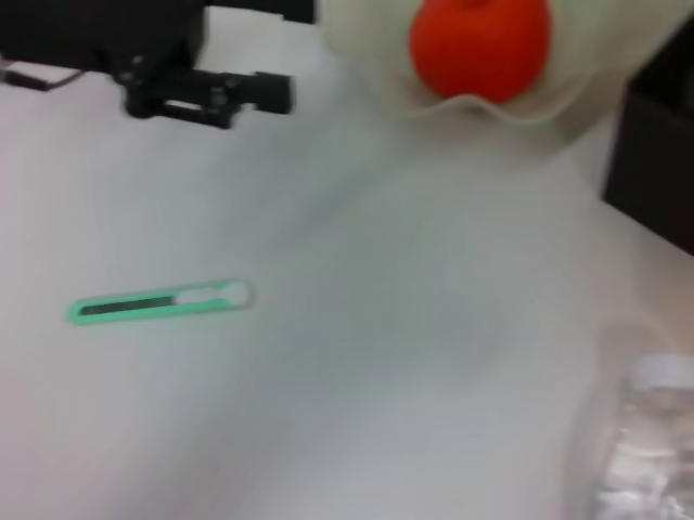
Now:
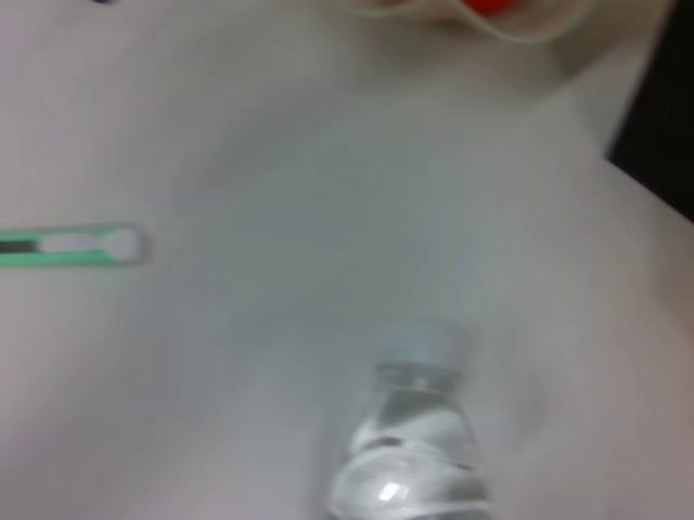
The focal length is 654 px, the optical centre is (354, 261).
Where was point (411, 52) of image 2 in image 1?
[444, 133]
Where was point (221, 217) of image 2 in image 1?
[308, 268]
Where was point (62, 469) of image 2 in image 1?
[202, 465]
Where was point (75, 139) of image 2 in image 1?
[195, 218]
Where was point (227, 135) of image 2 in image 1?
[308, 207]
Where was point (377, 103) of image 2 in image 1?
[421, 174]
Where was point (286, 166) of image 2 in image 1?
[355, 226]
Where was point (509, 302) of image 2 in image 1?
[533, 318]
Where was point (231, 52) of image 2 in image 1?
[307, 144]
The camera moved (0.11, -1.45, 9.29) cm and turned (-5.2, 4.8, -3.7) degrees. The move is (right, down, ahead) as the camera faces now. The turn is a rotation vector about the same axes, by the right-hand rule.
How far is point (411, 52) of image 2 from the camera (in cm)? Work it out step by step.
Same point in image 1: (444, 133)
Lens distortion: small
Without the rotation = (444, 133) rotated by (5.2, -4.8, 3.7) degrees = (400, 76)
Parallax in y = 76 - 52 = 24 px
Pixels from centre = 76 - 261 = -185 px
Depth = (focal length · move down - pixels from centre · move ahead) / parallax = (654 · (-1.45) - (-185) · 9.29) / 24 = (-948.3 - (-1718.65)) / 24 = 770.35 / 24 = 32.1 cm
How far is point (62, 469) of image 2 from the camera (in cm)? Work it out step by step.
Same point in image 1: (202, 465)
Lens distortion: small
Without the rotation = (202, 465) rotated by (5.2, -4.8, 3.7) degrees = (136, 394)
Parallax in y = 394 - 469 = -75 px
Pixels from centre = 394 - 261 = 133 px
Depth = (focal length · move down - pixels from centre · move ahead) / parallax = (654 · (-1.45) - 133 · 9.29) / (-75) = (-948.3 - 1235.57) / (-75) = -2183.87 / (-75) = 29.1 cm
